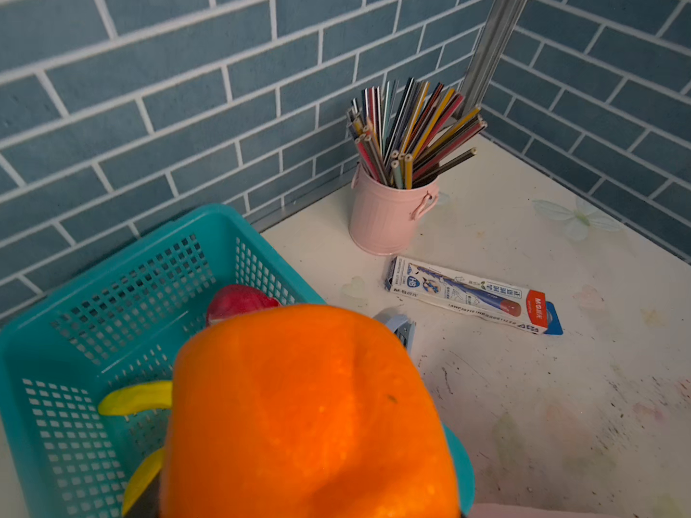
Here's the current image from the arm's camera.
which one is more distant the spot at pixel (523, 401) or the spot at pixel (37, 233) Between the spot at pixel (37, 233) and the spot at pixel (523, 401), the one that lies farther from the camera is the spot at pixel (523, 401).
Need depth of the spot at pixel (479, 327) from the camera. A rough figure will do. The spot at pixel (479, 327) lies at roughly 433 mm from the camera.
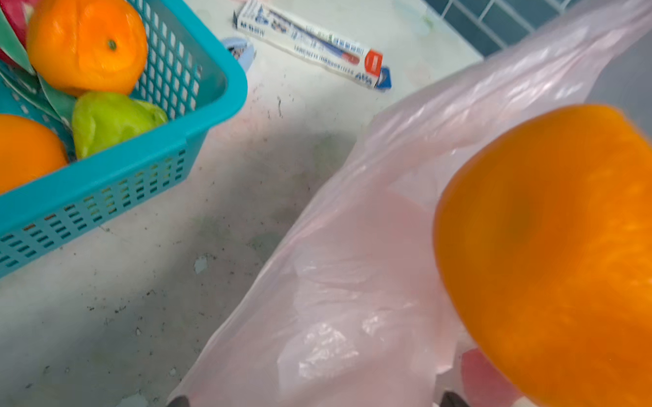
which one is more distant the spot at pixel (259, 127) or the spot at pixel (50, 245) Between the spot at pixel (50, 245) and the spot at pixel (259, 127), the one that lies farther from the camera is the spot at pixel (259, 127).
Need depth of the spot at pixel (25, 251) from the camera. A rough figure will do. The spot at pixel (25, 251) lies at roughly 197 mm from the camera.
